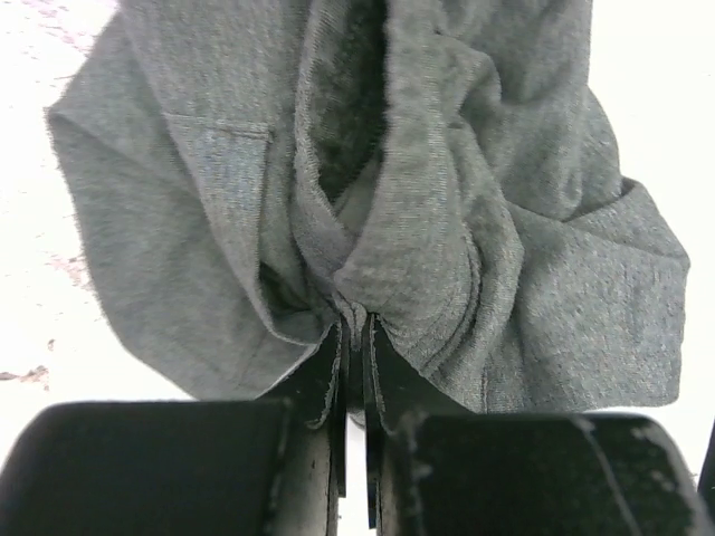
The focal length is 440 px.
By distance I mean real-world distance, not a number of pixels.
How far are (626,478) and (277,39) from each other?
0.14m

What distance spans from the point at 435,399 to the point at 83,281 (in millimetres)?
203

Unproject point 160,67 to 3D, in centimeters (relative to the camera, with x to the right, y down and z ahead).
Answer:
(-5.9, -5.9, 12.6)

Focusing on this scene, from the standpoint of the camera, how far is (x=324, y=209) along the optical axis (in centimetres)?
13.4

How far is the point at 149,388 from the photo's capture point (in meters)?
0.22

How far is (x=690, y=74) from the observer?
154 mm

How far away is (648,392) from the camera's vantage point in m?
0.15

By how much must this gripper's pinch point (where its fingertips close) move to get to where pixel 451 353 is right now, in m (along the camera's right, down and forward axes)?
(0.032, 0.010, 0.002)

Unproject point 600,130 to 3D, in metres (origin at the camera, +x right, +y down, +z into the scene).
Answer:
(0.084, -0.049, 0.154)

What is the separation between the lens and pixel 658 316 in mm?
150

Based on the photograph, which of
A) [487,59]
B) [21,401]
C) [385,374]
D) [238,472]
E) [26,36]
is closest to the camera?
[238,472]

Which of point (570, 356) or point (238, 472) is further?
point (570, 356)

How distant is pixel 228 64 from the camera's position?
128 mm

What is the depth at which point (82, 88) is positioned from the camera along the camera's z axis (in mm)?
137

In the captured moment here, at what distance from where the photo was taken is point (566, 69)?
0.477 feet

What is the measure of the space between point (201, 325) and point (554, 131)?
0.464ft

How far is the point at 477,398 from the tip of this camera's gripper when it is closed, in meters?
0.05

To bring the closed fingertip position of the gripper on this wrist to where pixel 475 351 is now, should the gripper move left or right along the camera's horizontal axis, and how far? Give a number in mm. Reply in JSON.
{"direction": "right", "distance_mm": 39}

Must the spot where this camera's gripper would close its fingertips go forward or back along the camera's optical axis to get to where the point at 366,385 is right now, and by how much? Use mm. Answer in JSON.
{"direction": "back", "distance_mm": 61}

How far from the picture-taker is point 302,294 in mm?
148

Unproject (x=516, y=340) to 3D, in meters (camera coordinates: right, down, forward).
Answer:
(0.055, 0.025, 0.158)

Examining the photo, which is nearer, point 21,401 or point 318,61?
point 318,61

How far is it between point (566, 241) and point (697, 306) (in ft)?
0.21

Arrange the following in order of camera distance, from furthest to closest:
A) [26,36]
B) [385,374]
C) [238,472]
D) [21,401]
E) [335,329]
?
[21,401]
[26,36]
[335,329]
[385,374]
[238,472]

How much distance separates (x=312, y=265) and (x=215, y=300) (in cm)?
3.9

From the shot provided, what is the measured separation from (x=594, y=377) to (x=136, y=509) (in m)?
0.15
